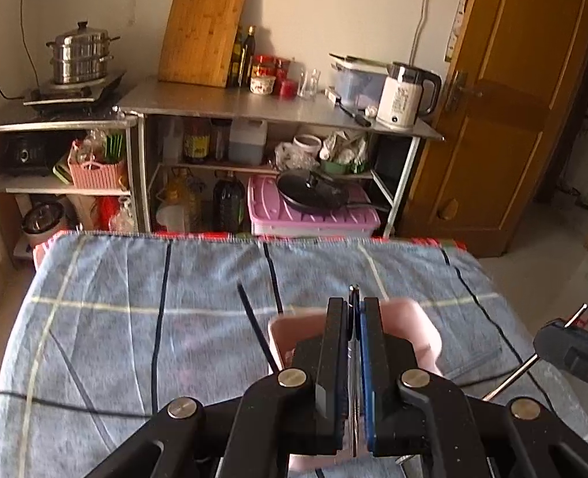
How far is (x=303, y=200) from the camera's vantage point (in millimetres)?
1375

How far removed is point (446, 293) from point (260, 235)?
938 millimetres

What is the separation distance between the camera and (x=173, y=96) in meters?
1.189

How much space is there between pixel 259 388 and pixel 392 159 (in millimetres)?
1552

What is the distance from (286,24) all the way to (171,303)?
4.377ft

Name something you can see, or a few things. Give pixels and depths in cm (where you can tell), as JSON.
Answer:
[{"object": "metal rod", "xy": [519, 372]}, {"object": "blue checked cloth", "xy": [130, 332], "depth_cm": 41.6}, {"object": "black chopstick", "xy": [256, 327], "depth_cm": 45.5}, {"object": "pink holder", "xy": [421, 332], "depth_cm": 32.2}, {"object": "thin metal utensil", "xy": [355, 366]}]

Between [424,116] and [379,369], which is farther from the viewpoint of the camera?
[424,116]

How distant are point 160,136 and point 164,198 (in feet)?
0.862

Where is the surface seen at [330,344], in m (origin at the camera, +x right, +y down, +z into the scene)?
(0.010, 0.030, 0.096)

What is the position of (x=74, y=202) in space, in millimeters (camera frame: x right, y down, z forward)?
(-1022, -142, 1400)

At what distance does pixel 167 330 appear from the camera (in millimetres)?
430

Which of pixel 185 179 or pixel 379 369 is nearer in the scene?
pixel 379 369

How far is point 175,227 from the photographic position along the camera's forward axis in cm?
151.4

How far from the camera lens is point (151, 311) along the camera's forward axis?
0.451m

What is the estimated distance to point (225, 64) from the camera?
1.334 metres

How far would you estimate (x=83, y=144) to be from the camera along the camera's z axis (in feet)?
3.674

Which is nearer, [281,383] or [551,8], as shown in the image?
[281,383]

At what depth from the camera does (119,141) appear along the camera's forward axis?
44.91 inches
